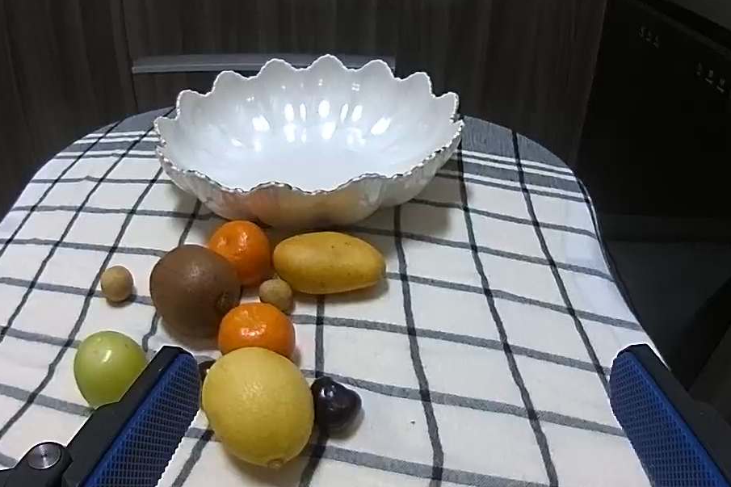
> I'd like the distance from the camera to the small dark fruit at [336, 400]. Give it in centimeters. Roughly is fine. Say it as you would aloud.
Twenty-four centimetres
> Find which of the mango and the kiwi lies farther from the camera.
The mango
> Please, the length of the mango? Give it in centimeters. Roughly is fine. Say it as you would aloud.
Eight centimetres
> I'm curious how wide the mango is. Give it in centimeters. Roughly is fine. Say it as you would aloud.
Four centimetres
